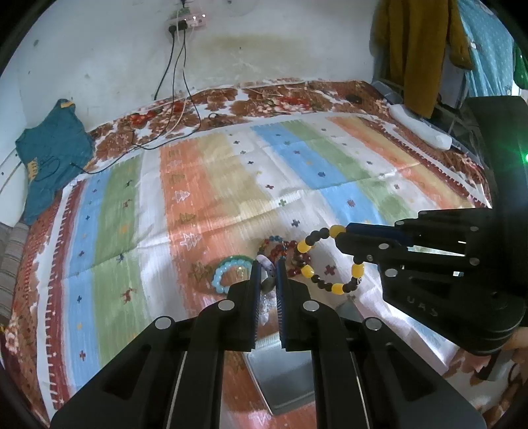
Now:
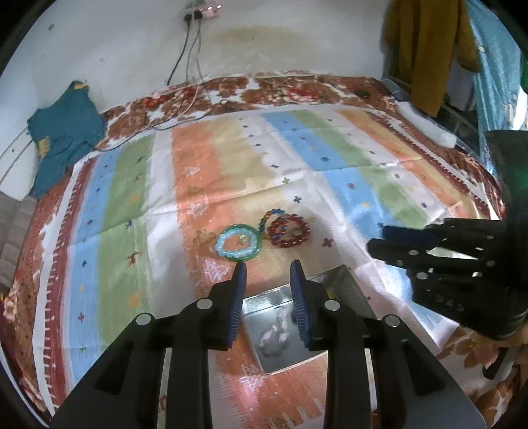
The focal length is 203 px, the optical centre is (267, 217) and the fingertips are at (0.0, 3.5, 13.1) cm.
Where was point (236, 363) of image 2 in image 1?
[244, 401]
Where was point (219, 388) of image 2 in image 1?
[229, 425]
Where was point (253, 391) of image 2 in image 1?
[263, 425]
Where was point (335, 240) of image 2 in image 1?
[338, 266]
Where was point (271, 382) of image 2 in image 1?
[282, 418]
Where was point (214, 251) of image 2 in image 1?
[211, 287]
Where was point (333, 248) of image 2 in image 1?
[336, 276]
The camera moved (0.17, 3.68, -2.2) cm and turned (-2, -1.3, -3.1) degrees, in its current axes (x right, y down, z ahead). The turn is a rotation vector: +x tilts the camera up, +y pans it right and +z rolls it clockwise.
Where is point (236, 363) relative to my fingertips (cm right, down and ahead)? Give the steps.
Same point in image 1: (244, 401)
Lens distortion: too large to triangulate
Estimated depth ≈ 20.3 cm
Right of the camera ≈ -3.9 cm
Down from the camera ≈ 18.1 cm
Offset = (right, down, depth) - fingertips = (-3.9, 18.1, 20.3) - (0.0, 3.5, 13.1) = (-3.9, 14.6, 7.2) cm
Between the fingers? no
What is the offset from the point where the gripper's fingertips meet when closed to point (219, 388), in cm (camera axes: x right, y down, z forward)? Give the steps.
Same point in image 1: (229, 425)
Lens distortion: too large to triangulate
Estimated depth ≈ 17.6 cm
Right of the camera ≈ -5.8 cm
Down from the camera ≈ 20.6 cm
Offset = (right, down, depth) - fingertips = (-5.8, 20.6, 17.6) - (0.0, 3.5, 13.1) = (-5.8, 17.1, 4.5) cm
Between the fingers? no
